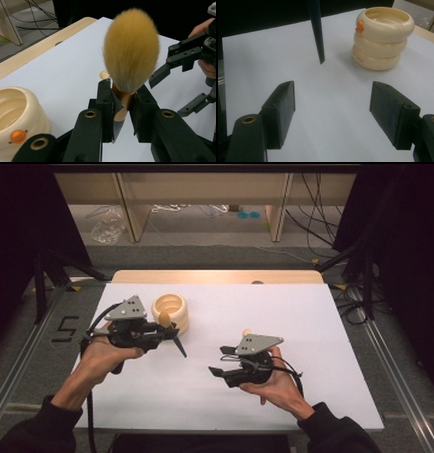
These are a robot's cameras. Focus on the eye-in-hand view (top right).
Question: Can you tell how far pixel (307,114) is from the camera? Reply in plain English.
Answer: About 23.7 centimeters from the camera.

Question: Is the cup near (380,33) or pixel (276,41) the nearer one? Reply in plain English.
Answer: The cup near (380,33) is closest.

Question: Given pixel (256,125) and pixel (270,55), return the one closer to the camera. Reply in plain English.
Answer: pixel (256,125)

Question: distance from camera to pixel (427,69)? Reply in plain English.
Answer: 32.2 centimeters or so.

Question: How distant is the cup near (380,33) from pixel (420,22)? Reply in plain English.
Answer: 201.5 centimeters or so.

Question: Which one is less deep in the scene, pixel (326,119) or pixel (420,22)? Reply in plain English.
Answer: Looks like pixel (326,119).

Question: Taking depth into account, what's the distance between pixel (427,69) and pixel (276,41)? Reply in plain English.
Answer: 36.5 centimeters

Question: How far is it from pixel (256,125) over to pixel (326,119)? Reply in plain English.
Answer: approx 17.6 centimeters

